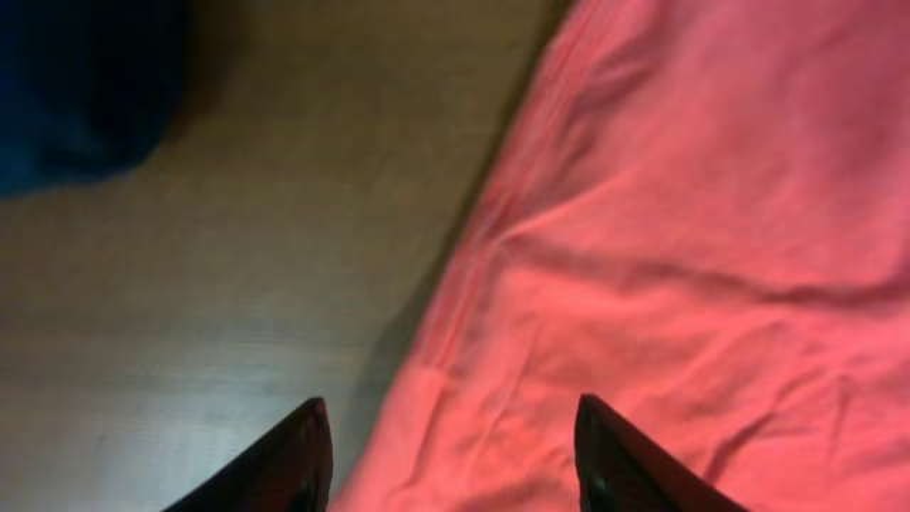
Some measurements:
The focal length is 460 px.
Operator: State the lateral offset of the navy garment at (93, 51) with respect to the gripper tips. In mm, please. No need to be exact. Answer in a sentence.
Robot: The lateral offset of the navy garment from the gripper fingertips is 107 mm to the left.
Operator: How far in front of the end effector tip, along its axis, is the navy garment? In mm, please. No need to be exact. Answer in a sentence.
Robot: In the pointing direction, the distance still to close between the jaws and the navy garment is 77 mm.
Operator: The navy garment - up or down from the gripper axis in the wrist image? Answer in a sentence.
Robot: From the wrist cam's viewpoint, getting the tool on the navy garment means going up.
